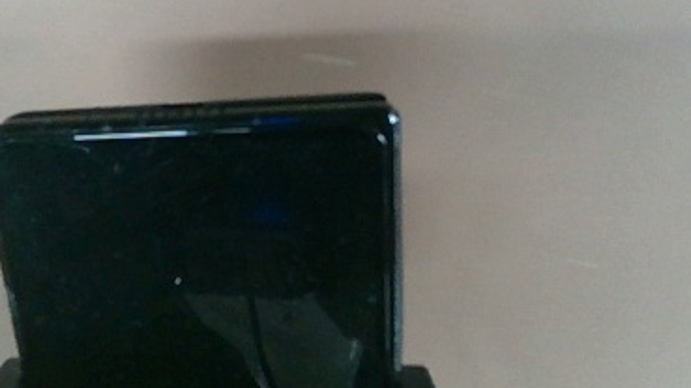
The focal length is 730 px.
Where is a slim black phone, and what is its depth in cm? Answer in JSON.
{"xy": [201, 253], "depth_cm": 12.8}
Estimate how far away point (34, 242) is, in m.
0.128
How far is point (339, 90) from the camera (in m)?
0.224
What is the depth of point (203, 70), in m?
0.223
